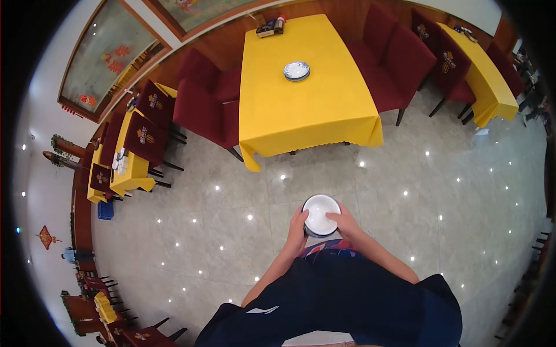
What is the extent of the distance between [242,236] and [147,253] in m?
1.54

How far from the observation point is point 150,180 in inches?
58.57

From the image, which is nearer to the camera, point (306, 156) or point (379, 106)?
point (379, 106)

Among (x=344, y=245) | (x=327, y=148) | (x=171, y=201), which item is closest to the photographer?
(x=344, y=245)

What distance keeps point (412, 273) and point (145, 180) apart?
88.34 inches

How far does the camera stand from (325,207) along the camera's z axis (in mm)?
508

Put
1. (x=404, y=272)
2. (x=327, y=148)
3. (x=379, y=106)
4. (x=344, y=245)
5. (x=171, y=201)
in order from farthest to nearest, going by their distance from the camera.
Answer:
(x=171, y=201) → (x=327, y=148) → (x=379, y=106) → (x=344, y=245) → (x=404, y=272)

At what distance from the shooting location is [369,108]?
84.3cm

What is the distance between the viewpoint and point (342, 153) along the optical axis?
61.42 inches

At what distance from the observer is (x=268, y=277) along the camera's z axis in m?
0.42

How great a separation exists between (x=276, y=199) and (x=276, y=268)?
4.002 feet

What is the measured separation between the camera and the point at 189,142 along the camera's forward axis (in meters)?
2.08

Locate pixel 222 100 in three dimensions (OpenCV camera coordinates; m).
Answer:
(-0.586, -0.693, 1.415)

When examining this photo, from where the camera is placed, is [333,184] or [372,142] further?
[333,184]

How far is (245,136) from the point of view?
3.232 feet

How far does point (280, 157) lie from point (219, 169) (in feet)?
2.31

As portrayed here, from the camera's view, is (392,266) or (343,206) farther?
(343,206)

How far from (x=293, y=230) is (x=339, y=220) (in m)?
0.13

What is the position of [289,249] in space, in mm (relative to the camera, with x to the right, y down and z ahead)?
(5, 190, 439)

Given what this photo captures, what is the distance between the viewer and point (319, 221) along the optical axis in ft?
1.65

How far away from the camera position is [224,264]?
5.233ft

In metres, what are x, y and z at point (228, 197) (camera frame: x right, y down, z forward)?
(-0.594, 0.205, 1.730)

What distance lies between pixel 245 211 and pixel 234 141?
662 mm
